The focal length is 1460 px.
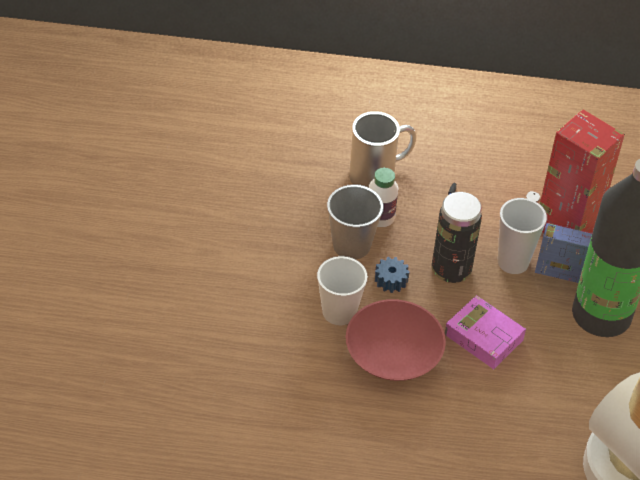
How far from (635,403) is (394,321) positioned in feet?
1.296

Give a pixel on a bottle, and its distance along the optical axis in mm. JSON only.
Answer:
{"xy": [386, 194], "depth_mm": 2161}

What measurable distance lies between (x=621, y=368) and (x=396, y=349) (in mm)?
319

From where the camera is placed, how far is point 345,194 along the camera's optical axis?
215.0 cm

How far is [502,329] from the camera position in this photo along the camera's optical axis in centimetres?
205.9

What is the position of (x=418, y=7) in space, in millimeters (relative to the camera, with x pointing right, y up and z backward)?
(168, 396, -2480)

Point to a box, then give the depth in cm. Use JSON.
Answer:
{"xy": [485, 332], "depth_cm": 205.5}

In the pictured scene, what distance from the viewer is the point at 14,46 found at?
2.442 meters

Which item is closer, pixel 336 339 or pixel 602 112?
pixel 336 339

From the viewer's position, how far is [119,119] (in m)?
2.340

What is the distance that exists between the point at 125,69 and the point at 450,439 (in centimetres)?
86.8

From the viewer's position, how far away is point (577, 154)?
2063mm

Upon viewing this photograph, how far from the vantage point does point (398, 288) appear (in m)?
2.126

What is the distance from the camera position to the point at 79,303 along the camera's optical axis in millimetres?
2096

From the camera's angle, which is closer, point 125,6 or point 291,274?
point 291,274

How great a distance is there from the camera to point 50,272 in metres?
2.131

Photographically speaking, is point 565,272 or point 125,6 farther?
point 125,6

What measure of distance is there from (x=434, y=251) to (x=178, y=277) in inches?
14.82

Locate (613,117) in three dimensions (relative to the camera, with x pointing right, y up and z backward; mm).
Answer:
(481, 201, -2387)
